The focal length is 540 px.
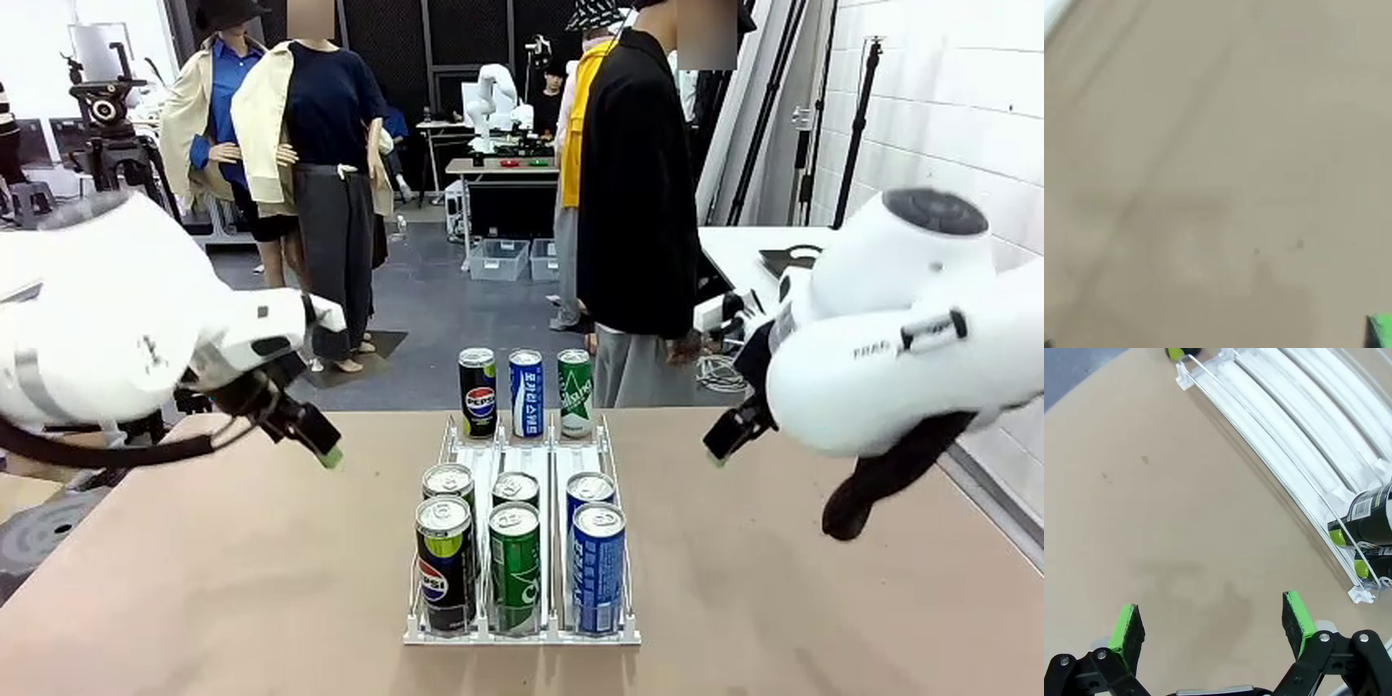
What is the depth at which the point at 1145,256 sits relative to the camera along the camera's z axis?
29.8 cm

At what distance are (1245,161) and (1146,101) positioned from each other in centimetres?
6.6

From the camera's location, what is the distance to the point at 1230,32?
321 mm

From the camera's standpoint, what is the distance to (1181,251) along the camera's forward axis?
302mm

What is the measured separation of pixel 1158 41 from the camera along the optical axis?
0.313 metres

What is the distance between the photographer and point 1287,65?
0.324 m

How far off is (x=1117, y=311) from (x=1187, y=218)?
6.5cm

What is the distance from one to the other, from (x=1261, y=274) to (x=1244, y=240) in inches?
0.84

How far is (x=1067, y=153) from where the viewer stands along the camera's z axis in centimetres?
29.8

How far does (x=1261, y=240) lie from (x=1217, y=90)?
3.55 inches

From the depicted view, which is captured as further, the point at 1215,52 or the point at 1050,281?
the point at 1215,52

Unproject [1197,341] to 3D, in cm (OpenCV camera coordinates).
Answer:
(-1.2, 9.4, 29.7)

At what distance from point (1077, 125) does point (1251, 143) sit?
0.100 meters

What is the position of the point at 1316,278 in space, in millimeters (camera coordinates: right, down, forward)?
(57, 61, 312)

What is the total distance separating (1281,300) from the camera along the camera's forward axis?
307 millimetres

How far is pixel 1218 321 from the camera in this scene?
11.83 inches

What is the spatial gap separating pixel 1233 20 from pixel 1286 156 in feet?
0.290

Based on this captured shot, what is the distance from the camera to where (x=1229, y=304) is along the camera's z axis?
0.992 feet

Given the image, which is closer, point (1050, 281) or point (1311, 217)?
point (1050, 281)

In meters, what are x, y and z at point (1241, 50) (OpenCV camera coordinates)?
(0.014, -0.074, 0.321)
